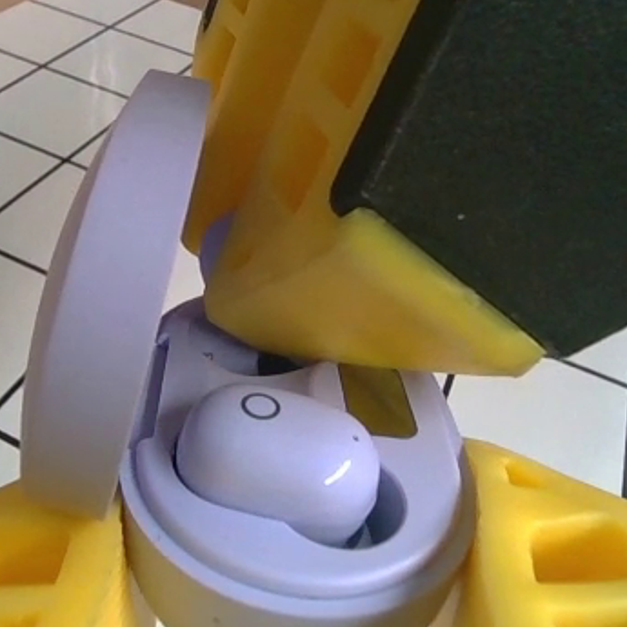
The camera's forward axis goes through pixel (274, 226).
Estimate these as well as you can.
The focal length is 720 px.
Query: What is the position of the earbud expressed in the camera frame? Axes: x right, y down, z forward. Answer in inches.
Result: (0.0, 0.8, 2.6)
